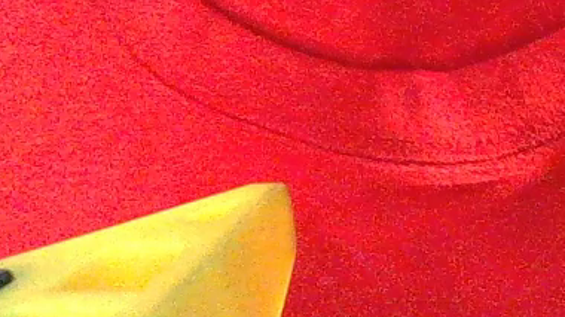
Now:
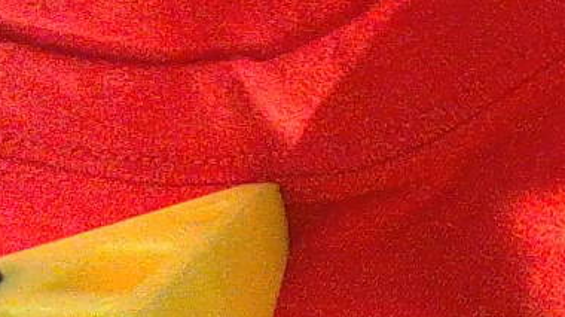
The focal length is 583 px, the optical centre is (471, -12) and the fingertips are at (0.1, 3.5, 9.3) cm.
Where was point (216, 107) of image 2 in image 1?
[394, 102]
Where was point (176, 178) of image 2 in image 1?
[355, 148]
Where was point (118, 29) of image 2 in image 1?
[344, 37]
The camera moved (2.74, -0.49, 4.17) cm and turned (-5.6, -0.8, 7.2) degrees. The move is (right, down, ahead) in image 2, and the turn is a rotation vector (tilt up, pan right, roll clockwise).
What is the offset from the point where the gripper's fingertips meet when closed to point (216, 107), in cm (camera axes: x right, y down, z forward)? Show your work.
Match in image 1: (394, 102)
Lens distortion: small
Without the rotation = (394, 102) rotated by (5.6, 0.8, -7.2) degrees = (414, 52)
Disparity in x = 414 - 216 = 198 px
Pixels from centre = 414 - 471 = -57 px
Depth = (focal length × move right - pixels from centre × move ahead) / disparity = (583 × 2.74 - (-57) × 4.17) / 198 = (1597.42 - (-237.69)) / 198 = 1835.11 / 198 = 9.3 cm
Right of the camera = (x - centre x) × depth / focal length = (216 - 471) × 9.3 / 583 = -4.1 cm
Down from the camera = (y - centre y) × depth / focal length = (107 - (-12)) × 9.3 / 583 = 1.9 cm
Offset = (right, down, depth) - fingertips = (-4.1, 1.9, 9.3) - (0.1, 3.5, 9.3) = (-4.2, -1.6, 0.0) cm
Between the fingers? maybe
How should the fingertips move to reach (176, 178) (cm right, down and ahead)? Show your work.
Match in image 1: (355, 148)
Lens distortion: small
Without the rotation = (355, 148) rotated by (5.6, 0.8, -7.2) degrees = (383, 100)
Disparity in x = 383 - 176 = 207 px
Pixels from centre = 383 - 471 = -88 px
Depth = (focal length × move right - pixels from centre × move ahead) / disparity = (583 × 2.74 - (-88) × 4.17) / 207 = (1597.42 - (-366.96)) / 207 = 1964.38 / 207 = 9.5 cm
Right of the camera = (x - centre x) × depth / focal length = (176 - 471) × 9.5 / 583 = -4.8 cm
Down from the camera = (y - centre y) × depth / focal length = (178 - (-12)) × 9.5 / 583 = 3.1 cm
Offset = (right, down, depth) - fingertips = (-4.8, 3.1, 9.5) - (0.1, 3.5, 9.3) = (-4.9, -0.4, 0.2) cm
Between the fingers? maybe
